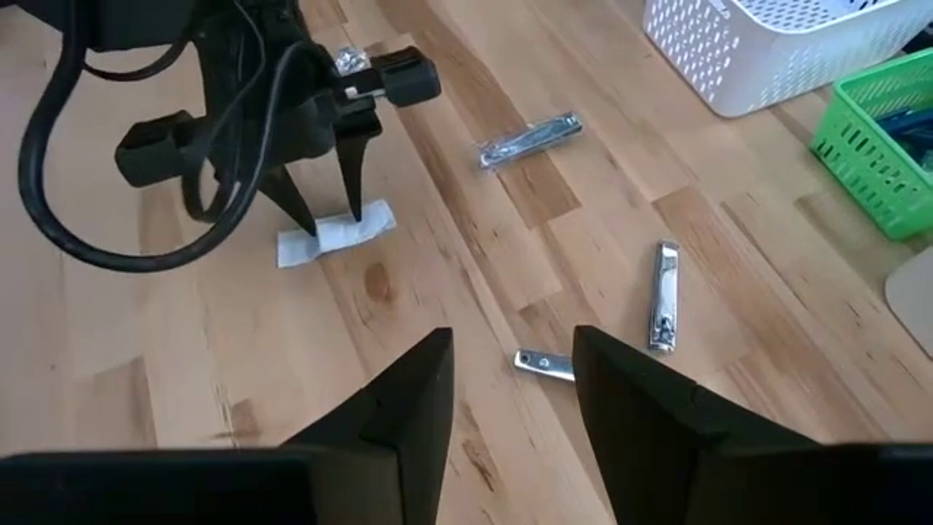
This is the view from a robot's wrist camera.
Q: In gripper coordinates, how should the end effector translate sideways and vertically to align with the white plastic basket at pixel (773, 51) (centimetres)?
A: right: 18.1 centimetres; up: 7.7 centimetres
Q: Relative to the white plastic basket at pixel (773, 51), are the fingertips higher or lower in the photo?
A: lower
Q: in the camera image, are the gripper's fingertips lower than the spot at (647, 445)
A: no
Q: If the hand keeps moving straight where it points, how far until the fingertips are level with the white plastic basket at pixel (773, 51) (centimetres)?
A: ~23.4 centimetres
